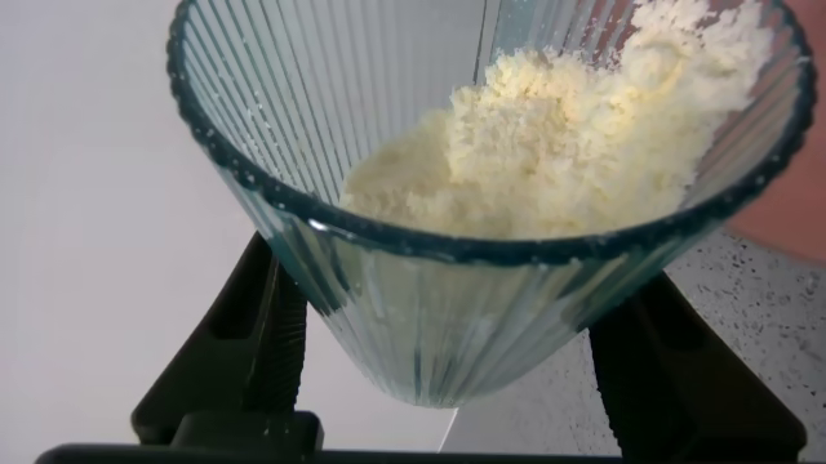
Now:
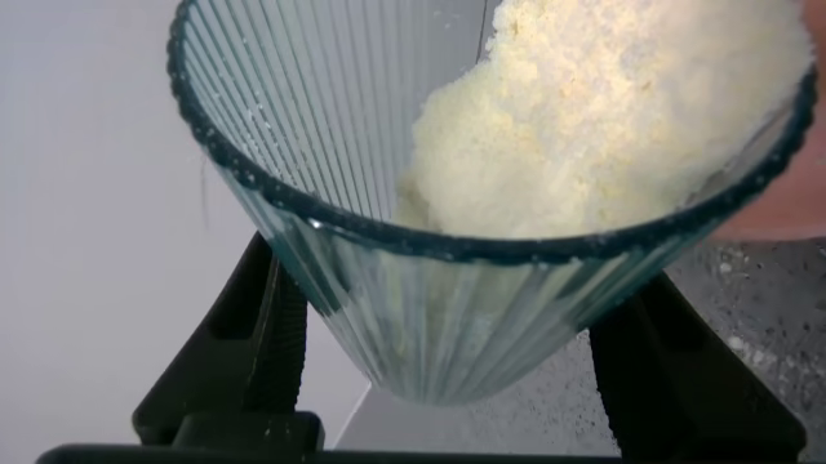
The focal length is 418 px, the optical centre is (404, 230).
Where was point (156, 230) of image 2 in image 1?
hidden
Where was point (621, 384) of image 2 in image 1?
on the gripper
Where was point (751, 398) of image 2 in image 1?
on the gripper
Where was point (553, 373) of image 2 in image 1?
hidden
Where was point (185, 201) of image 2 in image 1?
hidden
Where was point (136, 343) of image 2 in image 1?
hidden
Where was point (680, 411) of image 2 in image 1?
on the gripper
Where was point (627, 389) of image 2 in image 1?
on the gripper
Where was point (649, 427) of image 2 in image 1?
on the gripper
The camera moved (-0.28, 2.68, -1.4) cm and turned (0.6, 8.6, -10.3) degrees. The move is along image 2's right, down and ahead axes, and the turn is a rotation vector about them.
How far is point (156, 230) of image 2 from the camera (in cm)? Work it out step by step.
Match in image 1: hidden, so can't triangulate
Estimated depth ≈ 33.9 cm
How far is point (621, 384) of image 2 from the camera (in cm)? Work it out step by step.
Match in image 1: it moves with the camera, so can't triangulate
Estimated depth ≈ 8.8 cm
